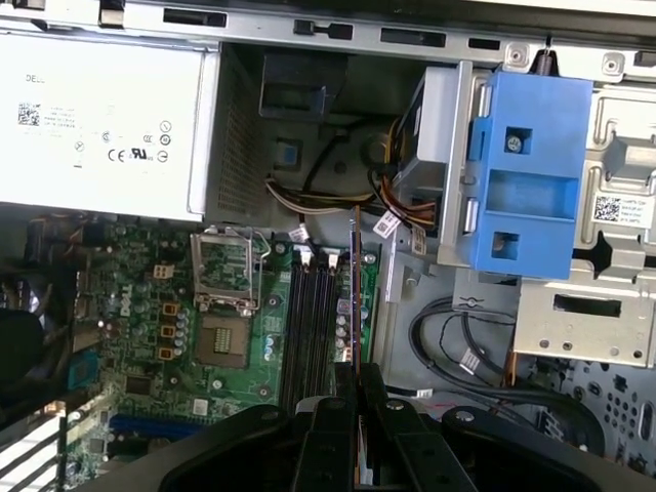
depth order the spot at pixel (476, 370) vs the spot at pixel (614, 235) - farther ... The spot at pixel (476, 370)
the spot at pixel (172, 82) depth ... 18 cm
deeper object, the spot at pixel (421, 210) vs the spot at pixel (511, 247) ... The spot at pixel (421, 210)
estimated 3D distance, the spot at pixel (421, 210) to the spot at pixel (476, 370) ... 14 cm
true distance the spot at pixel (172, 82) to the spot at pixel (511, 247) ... 16 cm
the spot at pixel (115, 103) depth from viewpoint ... 18 cm
